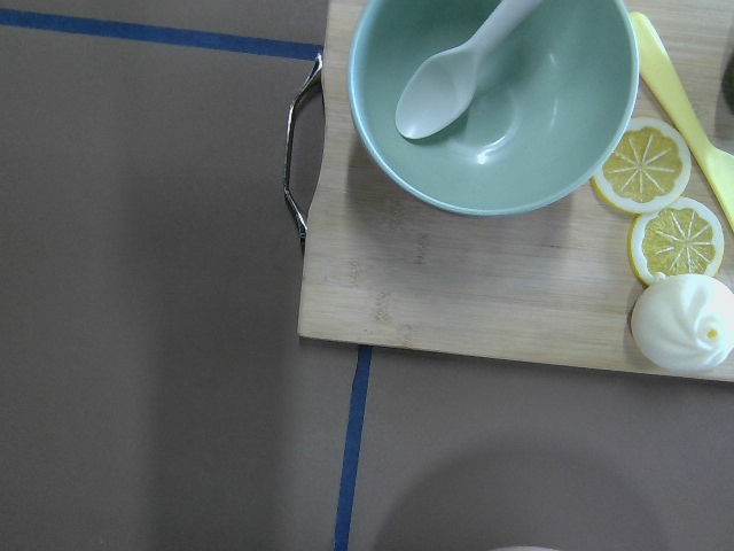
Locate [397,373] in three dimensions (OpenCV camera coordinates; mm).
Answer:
(19, 64, 341)

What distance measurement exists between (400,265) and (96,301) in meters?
0.20

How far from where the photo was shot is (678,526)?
344 millimetres

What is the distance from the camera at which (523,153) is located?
29.9 centimetres

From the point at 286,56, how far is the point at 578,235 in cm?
21.4

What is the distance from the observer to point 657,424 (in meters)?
0.34

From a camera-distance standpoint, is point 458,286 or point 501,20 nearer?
point 501,20

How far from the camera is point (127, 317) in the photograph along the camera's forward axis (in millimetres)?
341

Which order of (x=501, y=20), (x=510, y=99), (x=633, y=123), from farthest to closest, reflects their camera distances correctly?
(x=633, y=123) > (x=510, y=99) > (x=501, y=20)

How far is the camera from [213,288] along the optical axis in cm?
33.9

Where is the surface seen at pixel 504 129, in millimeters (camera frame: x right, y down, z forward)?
(79, -84, 308)

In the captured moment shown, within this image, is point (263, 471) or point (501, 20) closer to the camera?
point (501, 20)

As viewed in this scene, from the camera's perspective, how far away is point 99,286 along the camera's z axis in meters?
0.34

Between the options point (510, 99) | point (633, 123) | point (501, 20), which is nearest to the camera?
point (501, 20)

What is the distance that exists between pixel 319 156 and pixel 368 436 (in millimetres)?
182

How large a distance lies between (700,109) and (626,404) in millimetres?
191

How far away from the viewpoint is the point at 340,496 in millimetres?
346

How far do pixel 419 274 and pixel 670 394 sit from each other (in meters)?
0.18

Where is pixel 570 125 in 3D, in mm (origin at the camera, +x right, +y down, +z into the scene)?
(108, -79, 284)

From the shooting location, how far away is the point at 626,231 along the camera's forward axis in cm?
33.1

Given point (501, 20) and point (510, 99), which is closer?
point (501, 20)

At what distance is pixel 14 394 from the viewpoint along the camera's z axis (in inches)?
13.56

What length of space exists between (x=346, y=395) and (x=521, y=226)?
0.504 feet
